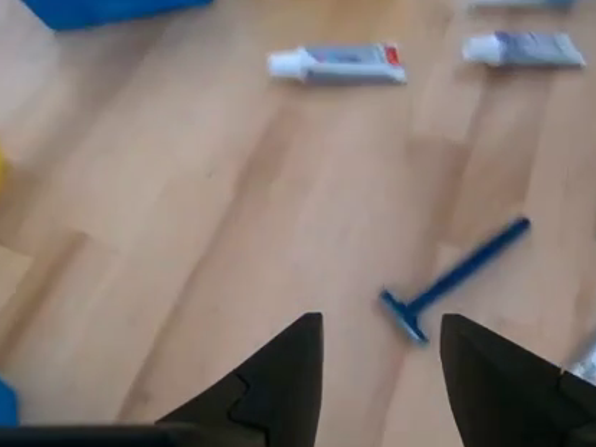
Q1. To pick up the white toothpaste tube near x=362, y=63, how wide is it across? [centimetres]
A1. About 2.6 cm.

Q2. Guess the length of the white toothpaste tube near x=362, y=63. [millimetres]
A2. About 98 mm.

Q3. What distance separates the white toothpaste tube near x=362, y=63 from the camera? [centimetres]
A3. About 33.9 cm.

